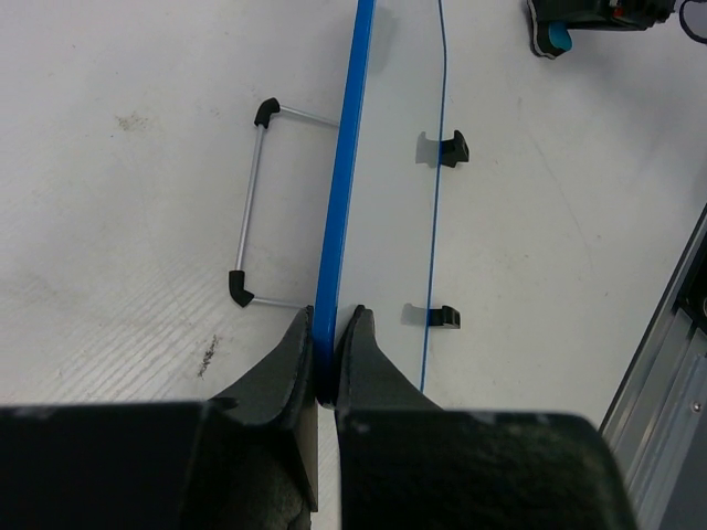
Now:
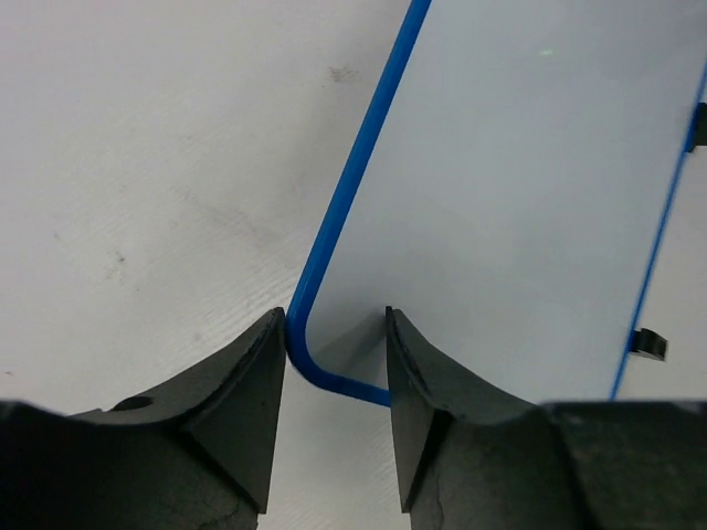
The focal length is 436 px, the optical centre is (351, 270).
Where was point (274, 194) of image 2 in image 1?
[75, 251]
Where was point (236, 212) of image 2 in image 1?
[32, 276]
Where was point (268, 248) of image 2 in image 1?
[78, 309]
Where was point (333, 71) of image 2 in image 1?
[120, 120]
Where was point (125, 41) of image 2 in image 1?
out of view
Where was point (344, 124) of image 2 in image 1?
[142, 169]
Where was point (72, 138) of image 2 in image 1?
out of view
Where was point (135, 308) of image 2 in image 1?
out of view
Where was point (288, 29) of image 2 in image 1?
[63, 76]
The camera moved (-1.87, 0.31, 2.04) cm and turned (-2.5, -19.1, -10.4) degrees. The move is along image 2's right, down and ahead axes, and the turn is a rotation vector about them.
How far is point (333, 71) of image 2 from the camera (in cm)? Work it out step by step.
Same point in image 1: (120, 120)
Lens distortion: small
Corrected for the turn = (120, 120) rotated by (2.5, 19.1, 10.4) degrees = (309, 91)
Disparity in x = 309 - 333 = -24 px
Pixels from centre = 309 - 351 = -42 px
Depth = (focal length × move right - pixels from centre × move ahead) / disparity = (436 × (-1.87) - (-42) × 2.04) / (-24) = (-815.32 - (-85.68)) / (-24) = -729.64 / (-24) = 30.4 cm
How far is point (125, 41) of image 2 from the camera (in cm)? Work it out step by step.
Same point in image 1: out of view, so can't triangulate
Depth by eye ≈ 29.9 cm
